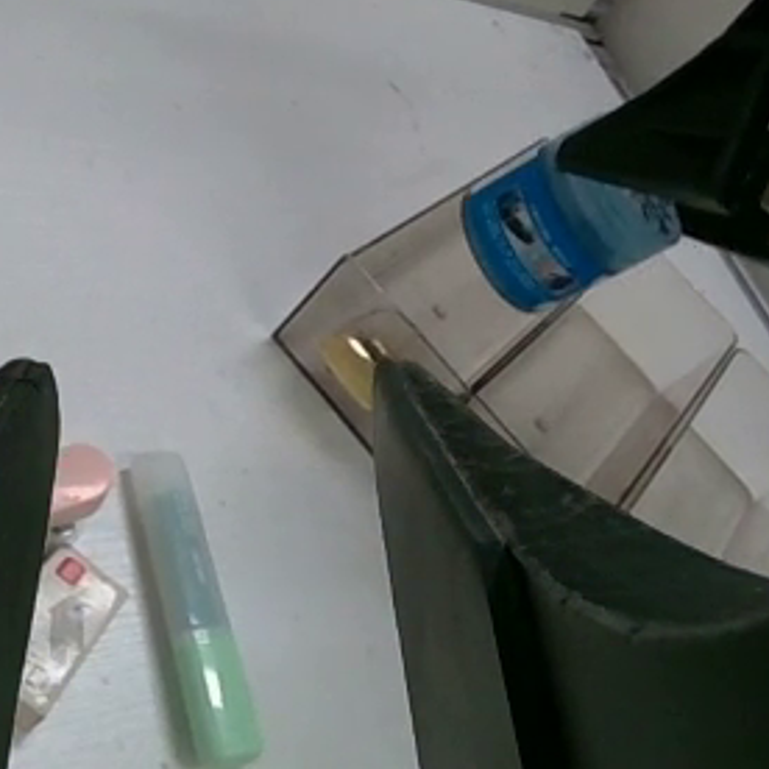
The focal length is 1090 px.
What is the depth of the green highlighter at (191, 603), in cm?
40.4
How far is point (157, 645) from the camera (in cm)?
39.0
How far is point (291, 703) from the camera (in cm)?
40.1
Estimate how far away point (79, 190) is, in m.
0.507
